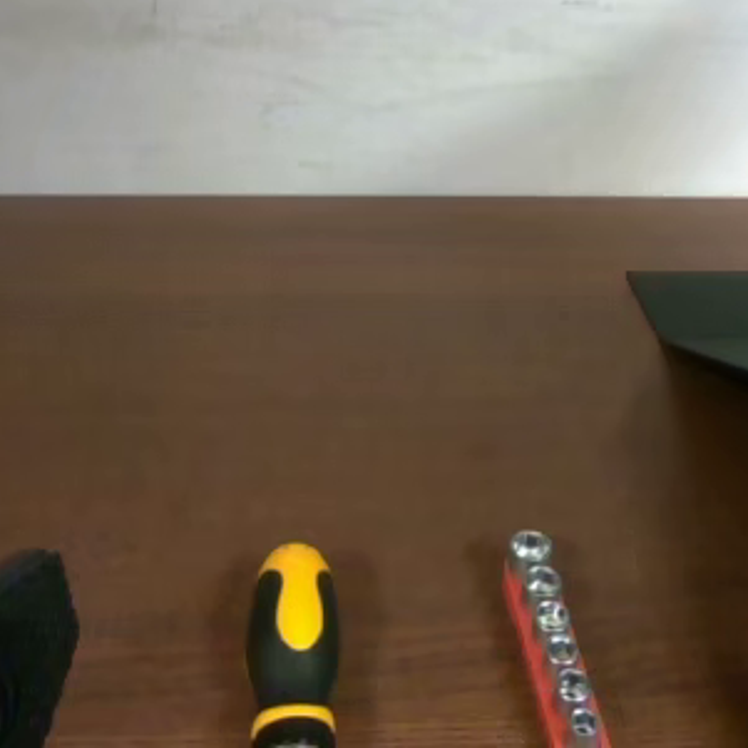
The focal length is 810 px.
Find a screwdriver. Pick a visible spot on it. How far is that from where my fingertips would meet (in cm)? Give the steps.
Where the fingertips would meet: at (451, 588), depth ≈ 9.5 cm
Screwdriver: at (294, 637), depth ≈ 24.9 cm
Forward = object depth - fingertip depth = 24.9 - 9.5 = 15.4 cm
Right of the fingertips ≈ -5.0 cm
Down from the fingertips ≈ 7.0 cm
Straight-line distance = √(forward² + right² + down²) = √(15.4² + (-5.0)² + 7.0²) = 17.6 cm
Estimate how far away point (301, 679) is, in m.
0.239
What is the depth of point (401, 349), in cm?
44.3
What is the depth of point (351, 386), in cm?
41.2
